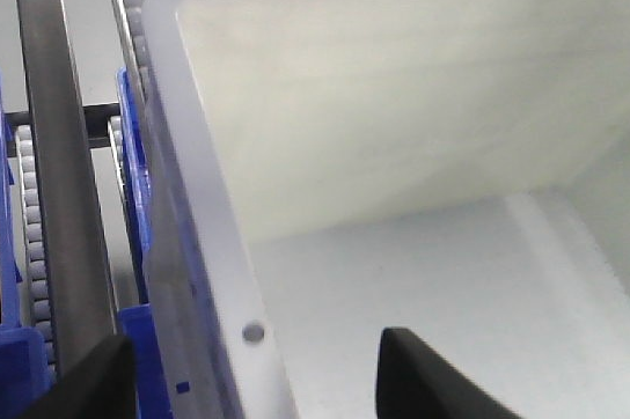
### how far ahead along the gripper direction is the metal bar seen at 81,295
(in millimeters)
227 mm more.

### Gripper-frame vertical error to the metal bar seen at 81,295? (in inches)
The gripper should go 4.1 in down.

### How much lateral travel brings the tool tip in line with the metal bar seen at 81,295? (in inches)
Best guess: 4.3 in left.

